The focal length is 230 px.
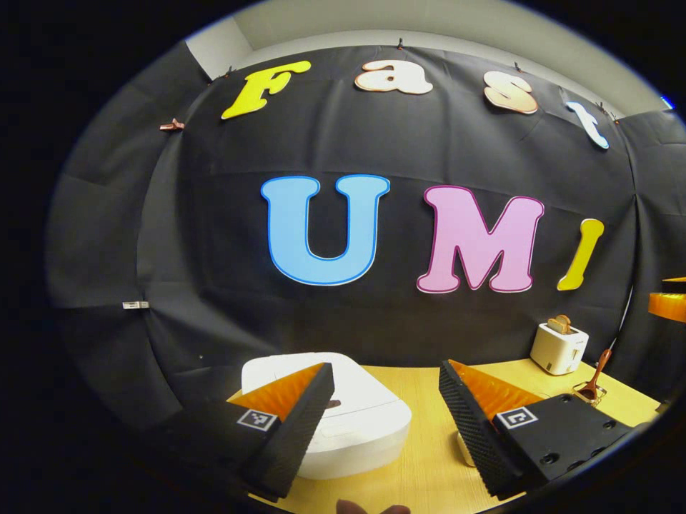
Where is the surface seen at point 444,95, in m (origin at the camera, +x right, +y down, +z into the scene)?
(0.258, -0.541, 0.457)

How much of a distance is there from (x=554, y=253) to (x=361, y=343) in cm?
67.2

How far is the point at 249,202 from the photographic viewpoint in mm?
592

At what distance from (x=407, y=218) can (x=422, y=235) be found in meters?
0.062

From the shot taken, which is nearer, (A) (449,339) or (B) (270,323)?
(A) (449,339)

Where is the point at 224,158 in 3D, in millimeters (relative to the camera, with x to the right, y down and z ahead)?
(-384, -340, 581)

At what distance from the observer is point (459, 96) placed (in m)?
0.445

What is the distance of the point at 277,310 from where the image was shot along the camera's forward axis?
25.99 inches

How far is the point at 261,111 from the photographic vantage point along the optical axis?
21.50 inches

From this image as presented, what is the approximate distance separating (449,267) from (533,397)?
0.521 m

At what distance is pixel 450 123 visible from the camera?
0.470 m

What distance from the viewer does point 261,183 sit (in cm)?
57.6

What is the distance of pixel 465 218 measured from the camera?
0.504 m

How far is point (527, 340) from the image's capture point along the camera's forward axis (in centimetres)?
54.4

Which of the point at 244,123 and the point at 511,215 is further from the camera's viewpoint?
the point at 244,123

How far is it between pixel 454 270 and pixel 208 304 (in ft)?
2.607

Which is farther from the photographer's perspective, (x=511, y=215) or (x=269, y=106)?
(x=269, y=106)

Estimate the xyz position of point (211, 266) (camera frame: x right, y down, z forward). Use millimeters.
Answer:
(-428, 32, 655)

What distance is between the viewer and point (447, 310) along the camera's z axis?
1.888 ft

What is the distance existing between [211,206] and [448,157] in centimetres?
69.2

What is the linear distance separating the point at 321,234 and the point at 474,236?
1.286 ft
